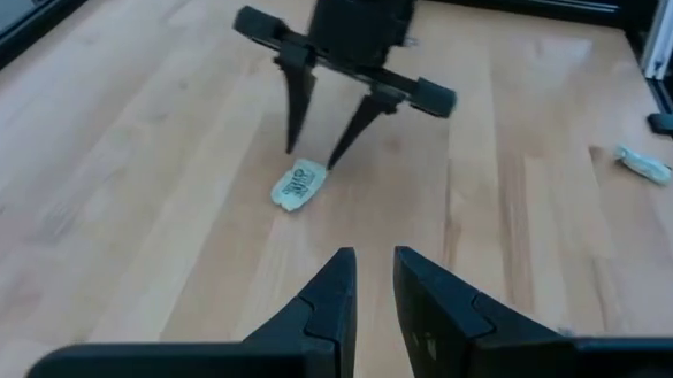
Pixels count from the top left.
Which would the camera see as farther away: the spot at pixel (x=278, y=12) or the spot at pixel (x=529, y=280)? -> spot at pixel (x=278, y=12)
Tell me the distance from the viewpoint to the spot at pixel (x=174, y=239). (in centimetres) -> 29.0
How far apart, point to point, are the spot at pixel (x=174, y=239) and the spot at pixel (x=258, y=143) in centimetres? -> 11.8
